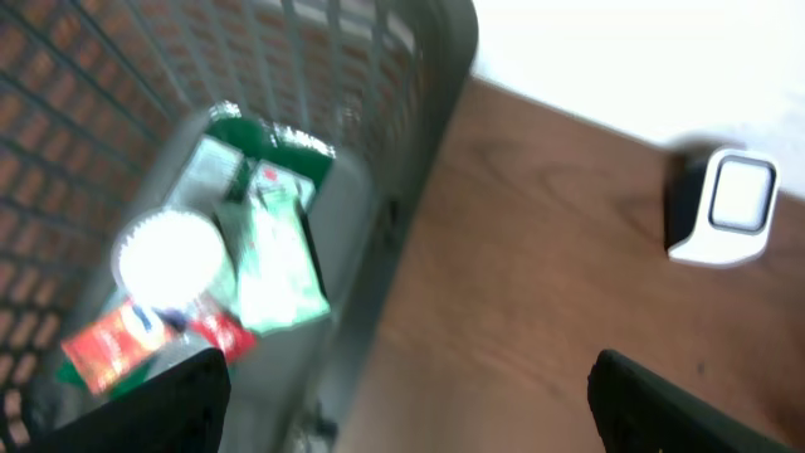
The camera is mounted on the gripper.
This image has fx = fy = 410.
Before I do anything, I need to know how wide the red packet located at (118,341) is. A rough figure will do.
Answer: 5cm.
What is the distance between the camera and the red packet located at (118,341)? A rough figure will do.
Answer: 35cm.
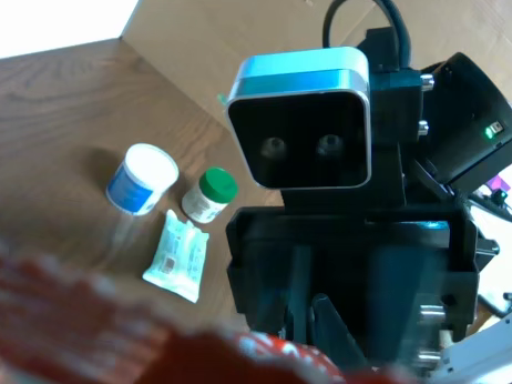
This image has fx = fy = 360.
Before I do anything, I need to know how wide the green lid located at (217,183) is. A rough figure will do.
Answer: 6cm.
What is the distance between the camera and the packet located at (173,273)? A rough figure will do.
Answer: 51cm.
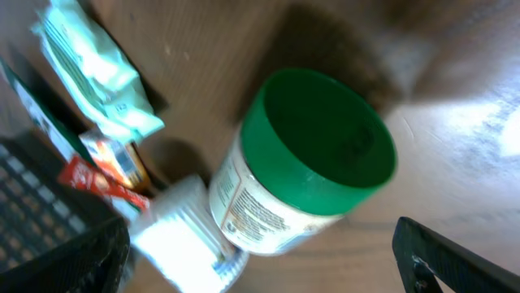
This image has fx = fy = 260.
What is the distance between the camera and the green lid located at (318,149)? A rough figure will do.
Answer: 10cm.
